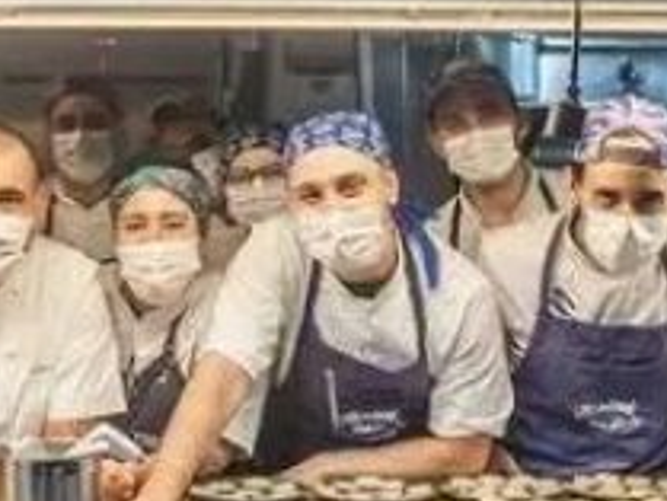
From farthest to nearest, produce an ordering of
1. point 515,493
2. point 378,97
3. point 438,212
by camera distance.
point 378,97, point 438,212, point 515,493

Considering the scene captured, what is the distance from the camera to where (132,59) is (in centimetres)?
453

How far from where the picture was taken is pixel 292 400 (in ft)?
10.8

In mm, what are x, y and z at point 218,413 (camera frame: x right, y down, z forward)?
(-228, 321, 2994)

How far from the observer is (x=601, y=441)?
3.36 meters

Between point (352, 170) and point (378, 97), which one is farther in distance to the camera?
point (378, 97)

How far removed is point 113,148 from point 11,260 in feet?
3.68

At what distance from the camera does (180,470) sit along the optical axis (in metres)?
2.85

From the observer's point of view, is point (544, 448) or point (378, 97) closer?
point (544, 448)

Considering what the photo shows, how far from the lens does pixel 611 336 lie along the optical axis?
11.0ft

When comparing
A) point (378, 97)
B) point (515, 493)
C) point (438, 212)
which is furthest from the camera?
point (378, 97)

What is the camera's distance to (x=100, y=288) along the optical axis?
3.26 metres

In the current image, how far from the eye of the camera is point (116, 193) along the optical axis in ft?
10.9

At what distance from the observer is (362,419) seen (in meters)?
3.26

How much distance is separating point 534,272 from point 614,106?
43cm

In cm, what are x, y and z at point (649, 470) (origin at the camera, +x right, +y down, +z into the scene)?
(69, 48, 335)

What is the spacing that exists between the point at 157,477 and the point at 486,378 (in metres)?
0.78

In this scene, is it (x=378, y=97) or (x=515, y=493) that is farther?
(x=378, y=97)

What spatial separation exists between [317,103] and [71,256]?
153 cm

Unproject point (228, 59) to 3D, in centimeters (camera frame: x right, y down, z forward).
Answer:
(-32, -58, 456)

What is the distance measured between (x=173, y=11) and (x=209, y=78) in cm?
130

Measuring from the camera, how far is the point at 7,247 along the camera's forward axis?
302cm

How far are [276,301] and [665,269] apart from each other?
86 cm
